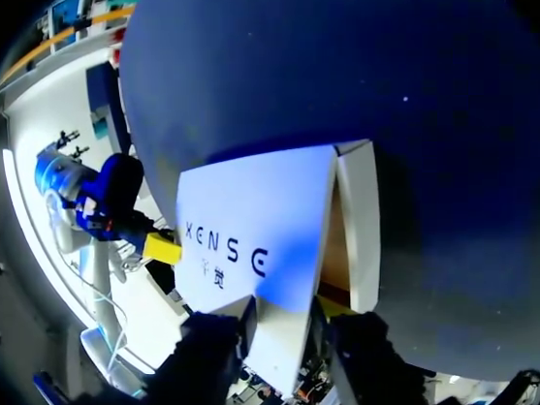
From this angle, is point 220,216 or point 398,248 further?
point 220,216

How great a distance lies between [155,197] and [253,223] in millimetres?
612

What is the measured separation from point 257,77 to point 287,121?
45 mm

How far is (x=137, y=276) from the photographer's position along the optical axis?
2578 millimetres

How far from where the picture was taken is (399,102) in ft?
0.26

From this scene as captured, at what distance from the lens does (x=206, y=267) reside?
6.81 inches

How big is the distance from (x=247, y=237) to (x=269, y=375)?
0.11 meters

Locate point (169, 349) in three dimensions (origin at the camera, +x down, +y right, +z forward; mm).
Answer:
(2694, -1964, 2730)

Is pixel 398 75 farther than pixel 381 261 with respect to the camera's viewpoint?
No

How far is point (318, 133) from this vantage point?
0.412 feet

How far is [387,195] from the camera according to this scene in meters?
0.11

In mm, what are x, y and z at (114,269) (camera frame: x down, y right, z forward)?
(483, -1210, 1166)

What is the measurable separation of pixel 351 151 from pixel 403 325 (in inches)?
6.82

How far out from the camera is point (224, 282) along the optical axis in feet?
0.49

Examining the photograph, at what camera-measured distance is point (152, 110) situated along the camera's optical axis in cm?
31.7

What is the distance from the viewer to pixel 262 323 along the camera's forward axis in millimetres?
113

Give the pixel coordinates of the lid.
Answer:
(247,222)

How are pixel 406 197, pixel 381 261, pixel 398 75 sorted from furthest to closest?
pixel 381 261 > pixel 406 197 > pixel 398 75
